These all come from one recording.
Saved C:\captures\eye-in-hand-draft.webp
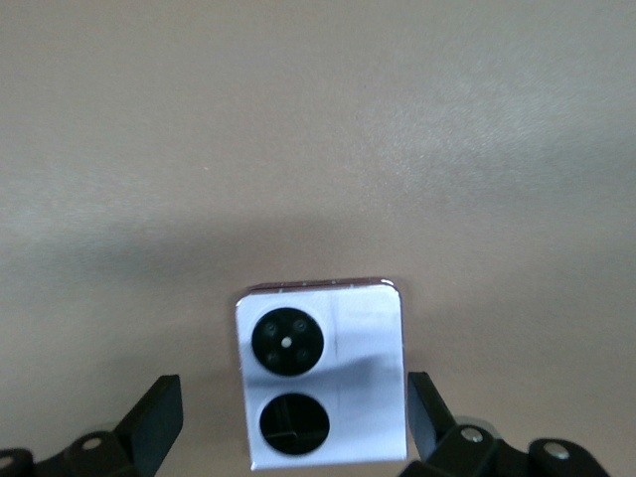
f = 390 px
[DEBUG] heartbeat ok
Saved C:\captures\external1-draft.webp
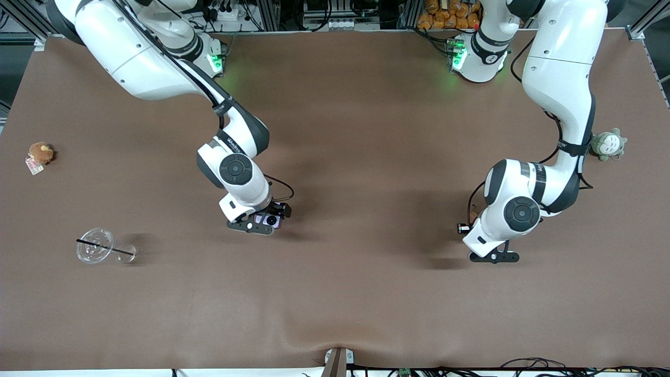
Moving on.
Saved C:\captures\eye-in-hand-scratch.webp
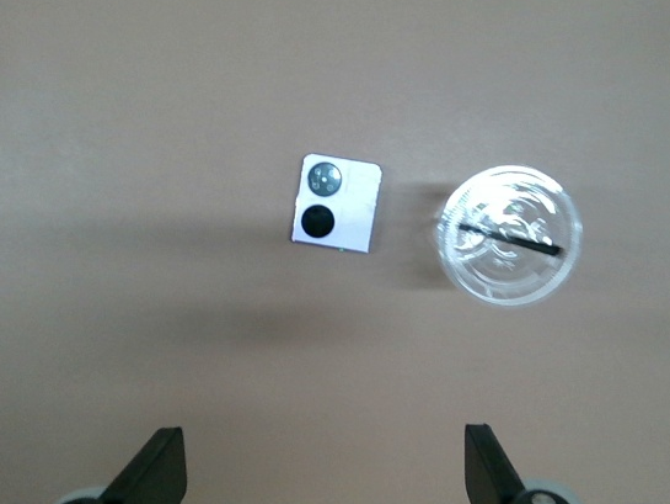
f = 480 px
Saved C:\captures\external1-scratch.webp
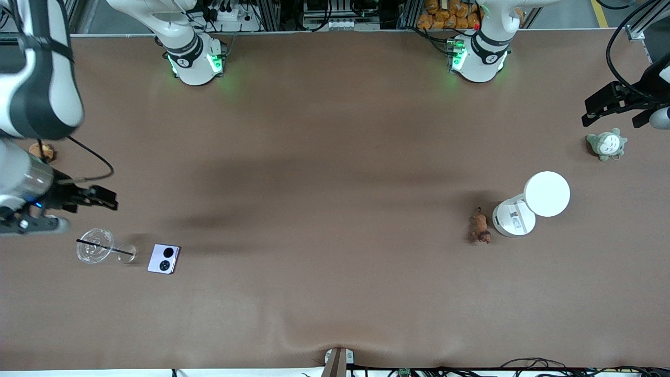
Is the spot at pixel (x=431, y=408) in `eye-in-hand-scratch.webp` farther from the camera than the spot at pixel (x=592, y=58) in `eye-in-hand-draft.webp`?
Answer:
yep
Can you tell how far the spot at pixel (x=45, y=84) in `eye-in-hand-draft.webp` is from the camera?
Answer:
170 millimeters
